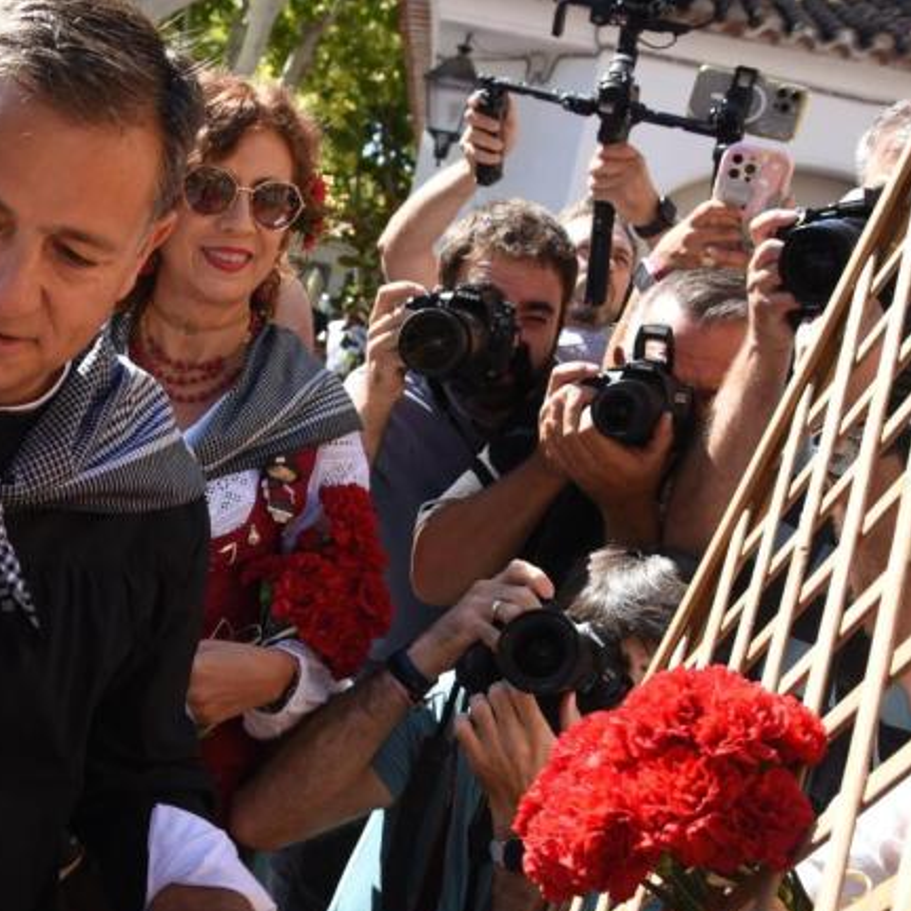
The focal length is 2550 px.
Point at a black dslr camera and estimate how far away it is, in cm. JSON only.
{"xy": [547, 663], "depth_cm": 268.2}
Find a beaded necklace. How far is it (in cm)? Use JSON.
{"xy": [192, 372], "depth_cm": 313.7}
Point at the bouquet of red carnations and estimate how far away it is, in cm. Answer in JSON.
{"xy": [701, 829], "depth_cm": 185.7}
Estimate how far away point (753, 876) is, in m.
1.89
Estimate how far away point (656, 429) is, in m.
3.15
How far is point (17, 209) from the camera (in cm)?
226.5
